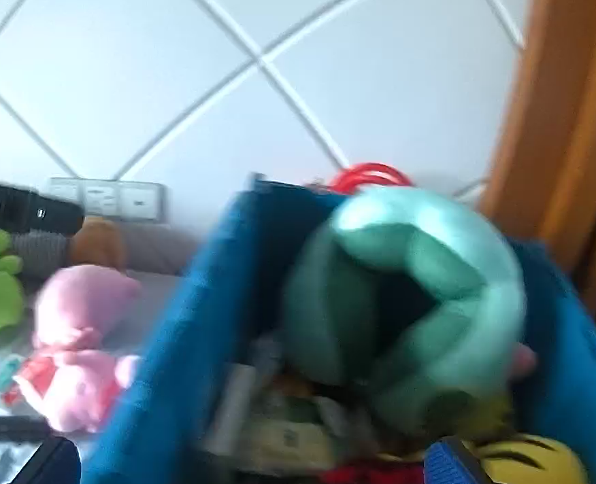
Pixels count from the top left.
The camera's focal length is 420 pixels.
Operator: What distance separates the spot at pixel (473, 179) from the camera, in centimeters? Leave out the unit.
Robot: 77.7
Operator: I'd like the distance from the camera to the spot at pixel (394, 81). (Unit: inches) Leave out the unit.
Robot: 27.6
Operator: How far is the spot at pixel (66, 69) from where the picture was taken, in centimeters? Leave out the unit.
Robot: 67.7
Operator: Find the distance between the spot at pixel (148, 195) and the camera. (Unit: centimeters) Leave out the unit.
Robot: 79.9
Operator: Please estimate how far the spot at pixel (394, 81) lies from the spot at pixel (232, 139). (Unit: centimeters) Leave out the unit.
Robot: 31.2
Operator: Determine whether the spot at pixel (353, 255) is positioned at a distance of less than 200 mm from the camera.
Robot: No
